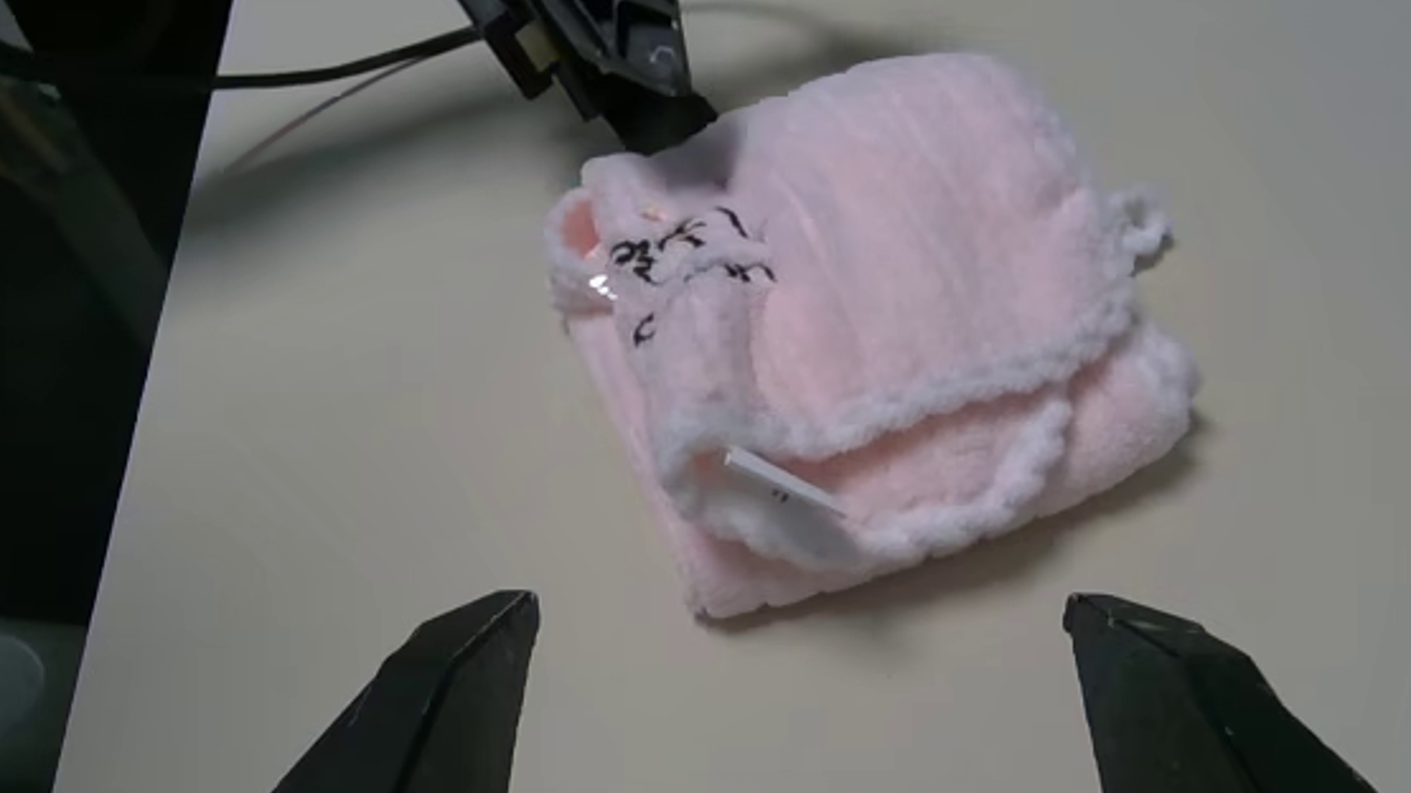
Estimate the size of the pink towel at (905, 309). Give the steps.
Physical size ≈ 16.7 cm
Opposite edges: (611, 413), (1162, 219)
Size in pixels = sqrt((1162 - 611)^2 + (413 - 219)^2) = 584 px
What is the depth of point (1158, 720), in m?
0.101
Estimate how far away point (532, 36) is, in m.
0.305
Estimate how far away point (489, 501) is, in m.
0.265
